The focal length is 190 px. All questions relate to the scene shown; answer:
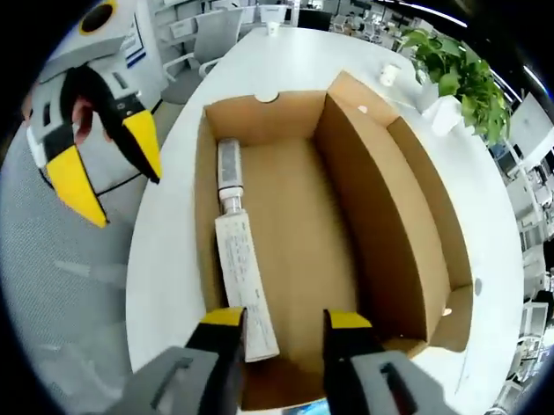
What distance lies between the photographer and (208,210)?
0.157 m

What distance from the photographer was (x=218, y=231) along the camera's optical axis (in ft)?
0.463

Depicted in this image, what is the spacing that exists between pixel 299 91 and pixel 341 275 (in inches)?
8.83

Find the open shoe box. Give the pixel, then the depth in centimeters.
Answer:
(347, 216), 21.3 centimeters

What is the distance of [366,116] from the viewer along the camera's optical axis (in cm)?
22.7

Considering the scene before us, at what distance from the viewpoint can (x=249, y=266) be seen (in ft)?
0.430

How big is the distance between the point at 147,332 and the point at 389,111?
47.7 centimetres

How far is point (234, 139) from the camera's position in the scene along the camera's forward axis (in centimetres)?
23.3

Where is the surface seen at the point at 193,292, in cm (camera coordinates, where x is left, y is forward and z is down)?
(9.5, 17.7, 9.3)

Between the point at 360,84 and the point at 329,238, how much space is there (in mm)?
213

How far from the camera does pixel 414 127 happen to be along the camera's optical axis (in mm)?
329

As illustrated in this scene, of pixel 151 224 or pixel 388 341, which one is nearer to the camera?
pixel 388 341

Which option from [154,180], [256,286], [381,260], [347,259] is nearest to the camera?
[154,180]

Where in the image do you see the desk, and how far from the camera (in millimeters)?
(171, 225), 210 millimeters

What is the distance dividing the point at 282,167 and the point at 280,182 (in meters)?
0.025

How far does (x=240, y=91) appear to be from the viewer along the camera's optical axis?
1.115ft

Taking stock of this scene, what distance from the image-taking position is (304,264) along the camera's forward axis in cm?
19.2

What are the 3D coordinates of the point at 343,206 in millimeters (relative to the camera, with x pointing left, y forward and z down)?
(-82, 219, -2)

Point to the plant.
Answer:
[457, 71]

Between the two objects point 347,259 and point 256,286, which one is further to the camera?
point 347,259
